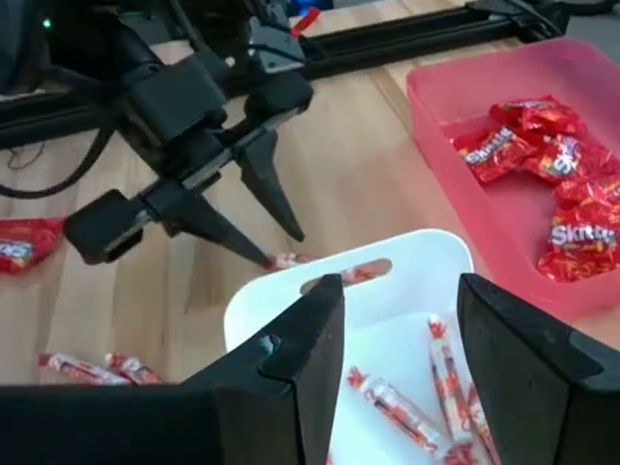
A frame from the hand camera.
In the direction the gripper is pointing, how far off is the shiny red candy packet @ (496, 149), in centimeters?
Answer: The gripper's remaining advance to be level with the shiny red candy packet @ (496, 149) is 29.7 centimeters.
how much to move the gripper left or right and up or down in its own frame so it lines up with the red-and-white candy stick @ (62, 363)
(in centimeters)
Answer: The in-plane displacement from the gripper axis to the red-and-white candy stick @ (62, 363) amounts to 21.7 centimeters left and 13.2 centimeters down.
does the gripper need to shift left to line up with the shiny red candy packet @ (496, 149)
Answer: No
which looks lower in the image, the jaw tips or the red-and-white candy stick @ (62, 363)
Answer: In the image, the red-and-white candy stick @ (62, 363) appears lower than the jaw tips.
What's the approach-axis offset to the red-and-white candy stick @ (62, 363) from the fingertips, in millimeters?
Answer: Measured along the approach axis, the fingertips are short of the red-and-white candy stick @ (62, 363) by 137 millimeters.
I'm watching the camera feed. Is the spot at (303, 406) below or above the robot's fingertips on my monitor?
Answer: In the image, the spot at (303, 406) is below the robot's fingertips.
